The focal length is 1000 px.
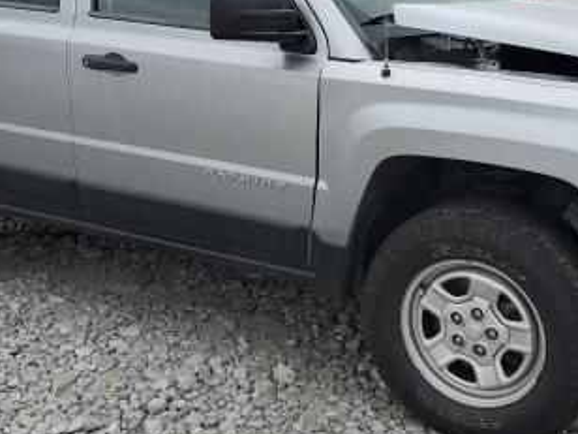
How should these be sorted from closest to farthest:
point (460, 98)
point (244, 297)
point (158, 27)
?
point (460, 98) → point (158, 27) → point (244, 297)

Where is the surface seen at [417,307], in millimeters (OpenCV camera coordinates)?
(451, 314, 3527)

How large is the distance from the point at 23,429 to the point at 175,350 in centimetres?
78

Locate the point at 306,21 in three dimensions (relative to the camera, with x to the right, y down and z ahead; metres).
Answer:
(0.06, -0.70, 3.58)

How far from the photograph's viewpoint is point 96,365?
13.8ft

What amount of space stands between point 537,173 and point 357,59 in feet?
2.48

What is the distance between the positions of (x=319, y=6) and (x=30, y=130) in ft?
5.05

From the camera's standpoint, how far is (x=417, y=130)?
331cm

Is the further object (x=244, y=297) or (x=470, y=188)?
(x=244, y=297)

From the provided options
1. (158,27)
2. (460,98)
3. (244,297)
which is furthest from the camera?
(244,297)

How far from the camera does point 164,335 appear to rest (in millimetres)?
4467

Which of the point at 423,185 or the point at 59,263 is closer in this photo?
the point at 423,185

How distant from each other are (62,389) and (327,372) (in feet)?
3.46

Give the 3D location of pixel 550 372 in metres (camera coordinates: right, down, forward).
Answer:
(0.85, 0.50, 3.27)

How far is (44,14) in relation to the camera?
429 centimetres

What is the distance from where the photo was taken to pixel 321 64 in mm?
3532

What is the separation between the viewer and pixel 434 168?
11.7 ft

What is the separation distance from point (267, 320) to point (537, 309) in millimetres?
1637

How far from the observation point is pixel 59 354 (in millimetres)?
4329

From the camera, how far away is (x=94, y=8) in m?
4.16

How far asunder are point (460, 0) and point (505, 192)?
0.99 metres

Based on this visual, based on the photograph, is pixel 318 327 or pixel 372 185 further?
pixel 318 327

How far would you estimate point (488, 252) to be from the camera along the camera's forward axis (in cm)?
327
